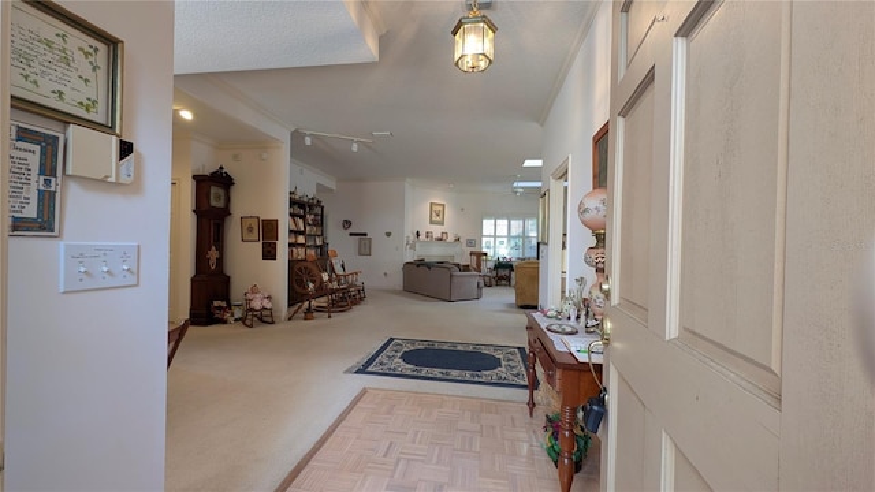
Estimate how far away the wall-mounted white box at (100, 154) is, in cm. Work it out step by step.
Endpoints: (65, 154), (134, 154)
Physical size ≈ 17.7 cm
Apparent size = 134 - 65 = 69 px
Focal length ≈ 350 px
Depth = focal length · physical size / apparent size = 350 · 17.7 / 69 = 89.8 cm
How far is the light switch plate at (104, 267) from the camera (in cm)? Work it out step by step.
Endpoints: (59, 267), (139, 267)
Physical size ≈ 20.8 cm
Apparent size = 139 - 59 = 80 px
Depth = focal length · physical size / apparent size = 350 · 20.8 / 80 = 91.0 cm
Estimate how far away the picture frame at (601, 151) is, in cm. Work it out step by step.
Endpoints: (600, 126), (600, 187)
Physical size ≈ 35.1 cm
Apparent size = 187 - 126 = 61 px
Depth = focal length · physical size / apparent size = 350 · 35.1 / 61 = 201.4 cm
